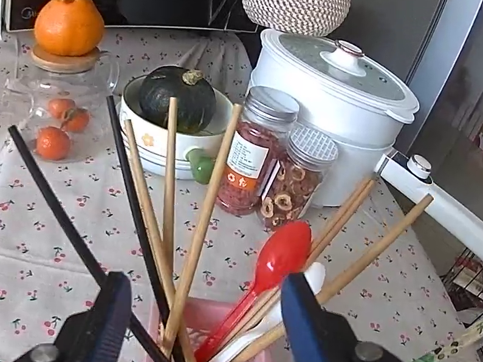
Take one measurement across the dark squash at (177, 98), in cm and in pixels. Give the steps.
Real span ≈ 9.5 cm
Edges: (139, 91), (215, 106)
Span in the image = √((215 - 139)² + (106 - 91)²) = 77 px
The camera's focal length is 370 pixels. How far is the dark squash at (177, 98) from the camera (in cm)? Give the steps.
Distance from the camera = focal length × real span / span in the image = 370 × 9.5 / 77 = 45.6 cm
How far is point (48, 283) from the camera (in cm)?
31.2
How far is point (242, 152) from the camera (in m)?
0.40
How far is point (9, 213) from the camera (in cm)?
35.4
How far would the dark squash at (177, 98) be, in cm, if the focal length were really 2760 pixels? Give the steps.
Distance from the camera = focal length × real span / span in the image = 2760 × 9.5 / 77 = 340.5 cm
